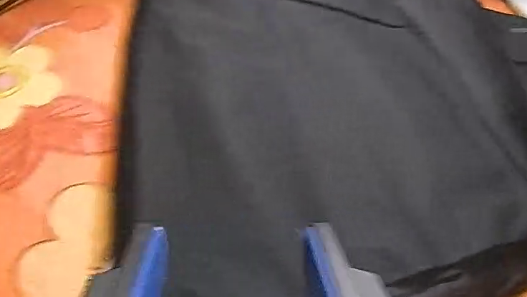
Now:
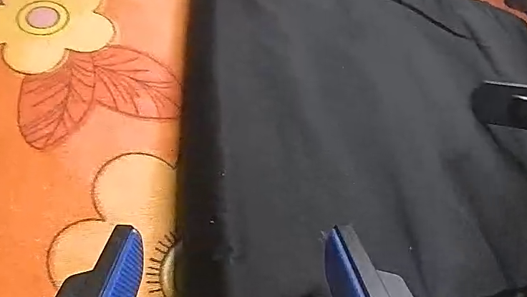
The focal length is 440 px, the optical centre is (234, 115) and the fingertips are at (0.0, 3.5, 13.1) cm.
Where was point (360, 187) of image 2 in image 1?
[274, 193]
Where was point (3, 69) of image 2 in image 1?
out of view
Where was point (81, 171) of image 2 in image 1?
[38, 204]
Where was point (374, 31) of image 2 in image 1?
[299, 41]
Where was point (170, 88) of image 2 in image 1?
[109, 125]
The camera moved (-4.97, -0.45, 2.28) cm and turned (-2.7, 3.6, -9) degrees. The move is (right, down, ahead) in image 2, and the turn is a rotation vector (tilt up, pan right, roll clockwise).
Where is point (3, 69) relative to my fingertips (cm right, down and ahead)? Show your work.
In image 1: out of view, so can't triangulate
Estimated depth ≈ 18.2 cm
Right of the camera ≈ -10.6 cm
Down from the camera ≈ -2.1 cm
Offset = (right, down, depth) − fingertips = (-10.6, -2.1, 18.2) − (0.0, 3.5, 13.1) = (-10.6, -5.6, 5.1) cm
Would the fingertips close on that exact spot? no
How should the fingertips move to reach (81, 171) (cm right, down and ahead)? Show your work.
In image 1: (38, 204)
Lens distortion: too large to triangulate
Estimated depth ≈ 15.9 cm
Right of the camera ≈ -5.8 cm
Down from the camera ≈ 2.1 cm
Offset = (right, down, depth) − fingertips = (-5.8, 2.1, 15.9) − (0.0, 3.5, 13.1) = (-5.8, -1.4, 2.8) cm
Would the fingertips close on that exact spot? no
